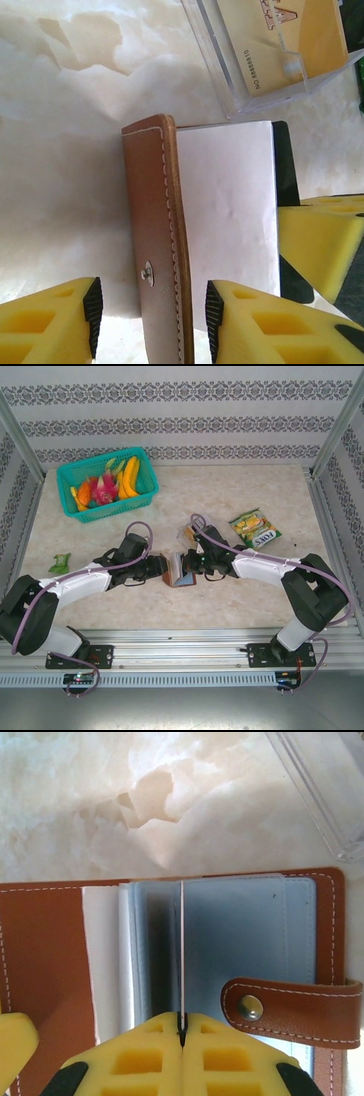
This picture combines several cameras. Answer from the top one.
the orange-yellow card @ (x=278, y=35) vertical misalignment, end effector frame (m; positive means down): -0.074
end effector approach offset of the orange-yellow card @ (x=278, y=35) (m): 0.122
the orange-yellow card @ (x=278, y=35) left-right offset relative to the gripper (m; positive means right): 0.071
